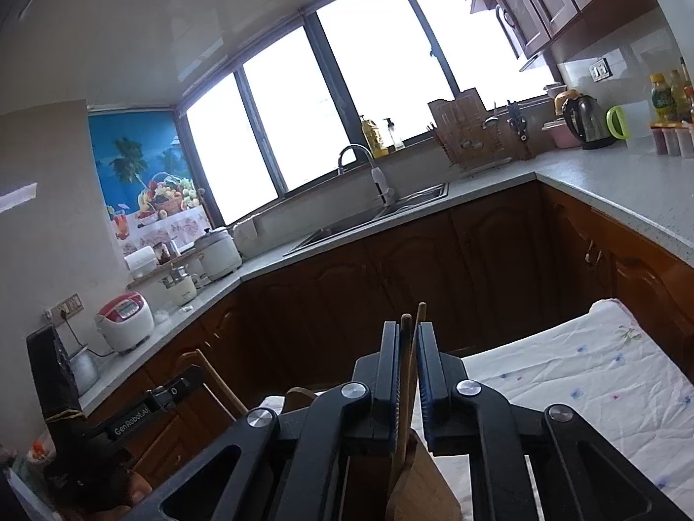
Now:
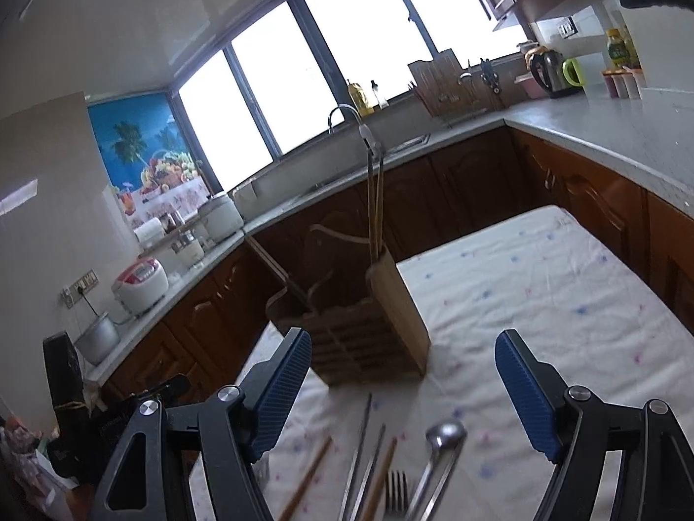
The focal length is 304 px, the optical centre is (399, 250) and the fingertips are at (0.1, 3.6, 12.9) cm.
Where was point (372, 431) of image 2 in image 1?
out of view
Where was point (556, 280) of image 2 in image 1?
[632, 435]
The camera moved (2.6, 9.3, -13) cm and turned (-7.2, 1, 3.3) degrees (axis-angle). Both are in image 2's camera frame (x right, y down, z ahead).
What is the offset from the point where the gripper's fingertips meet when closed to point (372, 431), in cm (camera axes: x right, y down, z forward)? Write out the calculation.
Same point in image 1: out of view, so can't triangulate
Depth ~ 25.5 cm
Right of the camera ~ -2.6 cm
Down from the camera ~ 17.5 cm
Offset = (right, down, depth) - fingertips = (-2.6, 17.5, 25.5) - (0.1, 3.6, 12.9) = (-2.7, 13.9, 12.6) cm
Would the fingertips close on that exact spot? no
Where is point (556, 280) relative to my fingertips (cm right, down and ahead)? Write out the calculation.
Same point in image 1: (632, 435)
Lens distortion: too large to triangulate
Depth ~ 32.3 cm
Right of the camera ~ 18.5 cm
Down from the camera ~ 3.5 cm
Offset = (right, down, depth) - fingertips = (18.5, 3.5, 32.3) - (0.1, 3.6, 12.9) = (18.4, -0.1, 19.4) cm
Would the fingertips close on that exact spot? no
